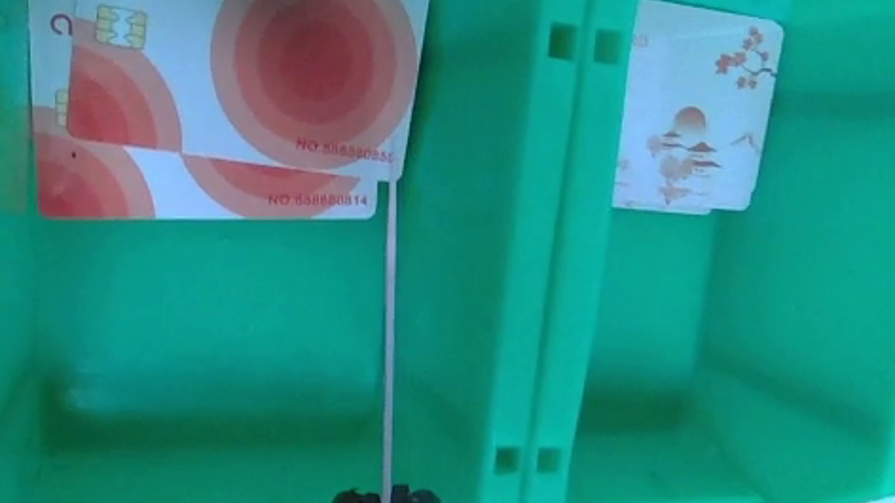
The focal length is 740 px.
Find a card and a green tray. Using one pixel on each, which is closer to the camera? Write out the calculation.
Card: pixel (228, 46), depth ≈ 18.1 cm
Green tray: pixel (145, 401), depth ≈ 21.4 cm
Compare the depths: 18.1 < 21.4
Answer: card
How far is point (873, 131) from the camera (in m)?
0.21
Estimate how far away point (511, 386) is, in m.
0.16
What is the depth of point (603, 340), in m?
0.26
